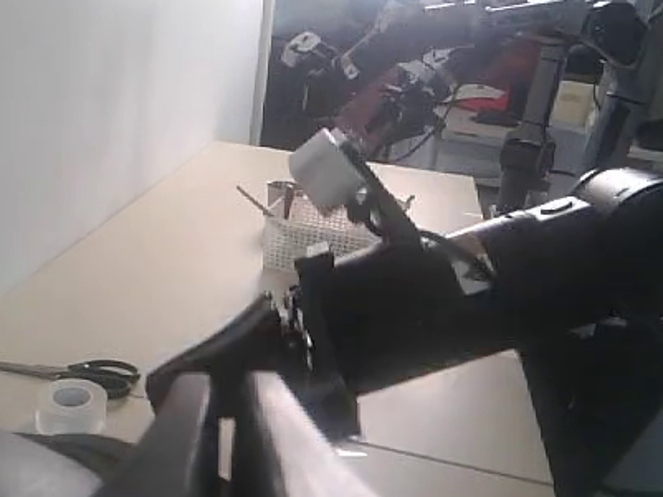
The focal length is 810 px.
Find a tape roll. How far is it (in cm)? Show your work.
Pixel: (73, 407)
Edges: (38, 407), (106, 407)
Size in pixels = 106 - 38 = 68 px
Actual size ~ 6.2 cm
Distance from the camera = focal length * actual size / size in pixels = 810 * 6.2 / 68 = 73.9 cm
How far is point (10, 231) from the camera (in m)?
1.010
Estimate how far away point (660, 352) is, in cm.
116.9
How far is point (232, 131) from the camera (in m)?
2.008
